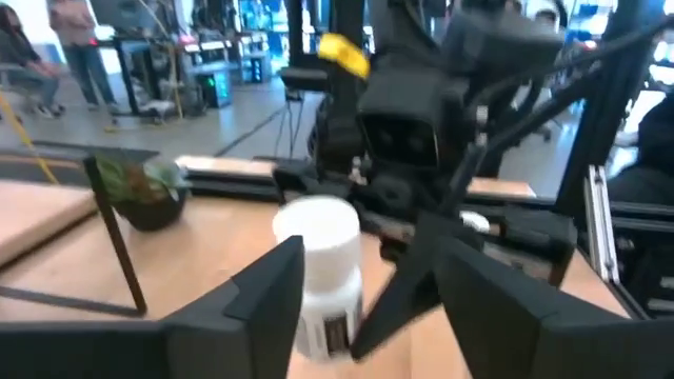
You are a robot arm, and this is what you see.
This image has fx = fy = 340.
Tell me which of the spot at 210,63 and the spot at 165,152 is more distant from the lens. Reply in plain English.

The spot at 210,63 is the farther one.

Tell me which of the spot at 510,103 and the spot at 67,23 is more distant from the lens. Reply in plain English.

The spot at 67,23 is the farther one.

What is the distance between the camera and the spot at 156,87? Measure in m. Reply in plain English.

Around 4.34 m.

